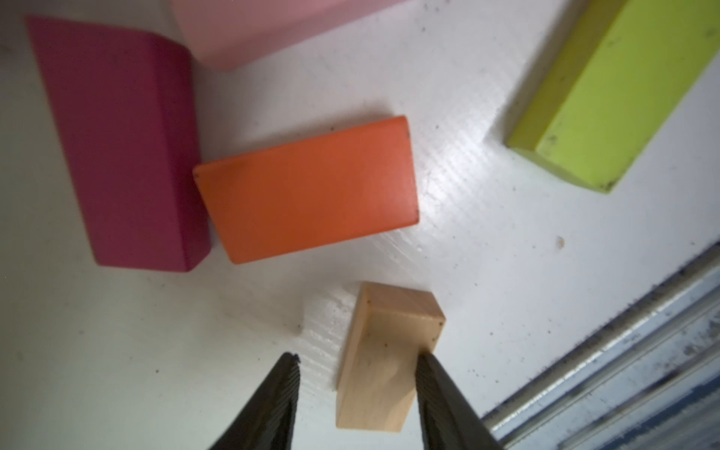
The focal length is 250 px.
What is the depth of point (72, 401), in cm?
11.5
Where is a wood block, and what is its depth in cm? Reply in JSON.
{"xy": [398, 321], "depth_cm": 8.8}
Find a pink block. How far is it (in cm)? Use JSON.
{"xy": [116, 74], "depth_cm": 6.0}
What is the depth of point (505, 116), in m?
0.078
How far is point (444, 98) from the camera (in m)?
0.076
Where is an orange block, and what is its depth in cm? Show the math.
Location: (326, 189)
Opposite edges: (299, 141), (323, 244)
Apparent size = √((323 - 299)² + (244 - 141)²) = 106 px
True size ≈ 2.9 cm
Depth = focal length · true size / apparent size = 250 · 2.9 / 106 = 6.8 cm
